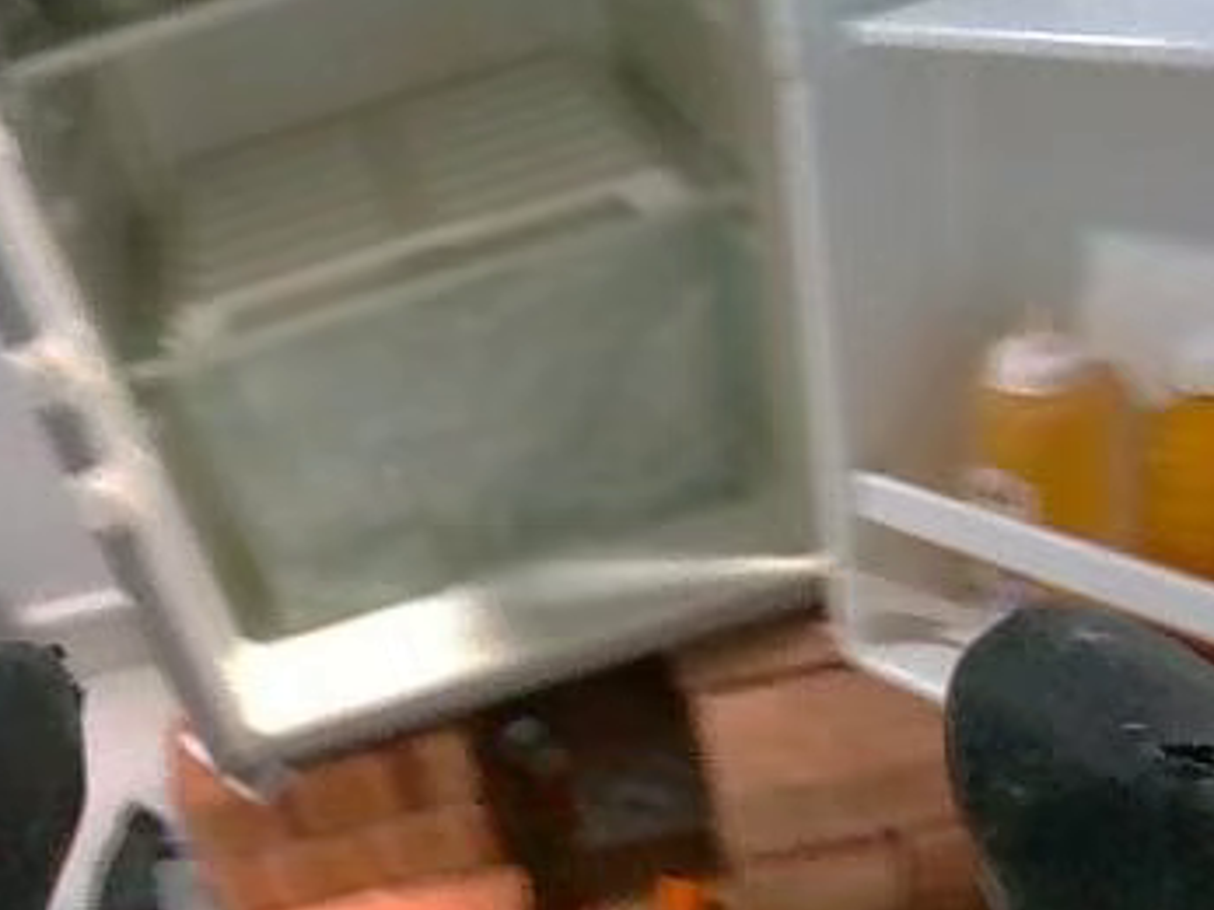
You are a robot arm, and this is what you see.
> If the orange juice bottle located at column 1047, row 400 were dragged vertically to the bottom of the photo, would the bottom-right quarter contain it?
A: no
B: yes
B
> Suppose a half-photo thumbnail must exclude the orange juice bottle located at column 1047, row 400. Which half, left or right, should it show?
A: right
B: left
B
